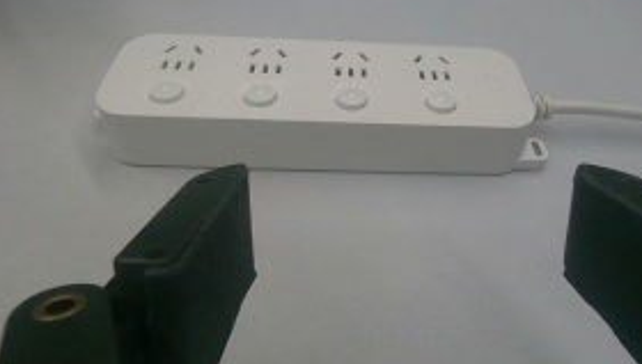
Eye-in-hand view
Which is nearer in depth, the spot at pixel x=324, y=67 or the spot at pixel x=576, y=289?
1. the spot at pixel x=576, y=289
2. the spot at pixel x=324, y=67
1
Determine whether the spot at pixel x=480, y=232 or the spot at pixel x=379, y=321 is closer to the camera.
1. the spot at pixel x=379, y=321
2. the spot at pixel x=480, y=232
1
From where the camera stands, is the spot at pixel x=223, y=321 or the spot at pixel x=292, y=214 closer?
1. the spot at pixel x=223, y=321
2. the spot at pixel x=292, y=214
1
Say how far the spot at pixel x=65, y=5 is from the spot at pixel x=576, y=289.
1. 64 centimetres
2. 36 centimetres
2
